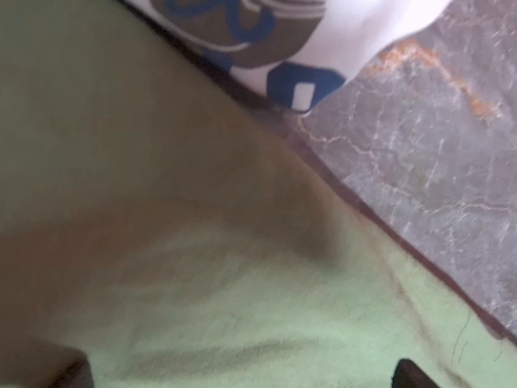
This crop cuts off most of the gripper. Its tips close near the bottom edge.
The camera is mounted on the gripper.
The forward distance from the fingertips along the gripper's axis to the green cloth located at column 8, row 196 is 1.3cm.
The planar move that aligns the end effector with the green cloth is 5.4cm to the left and 4.6cm up.
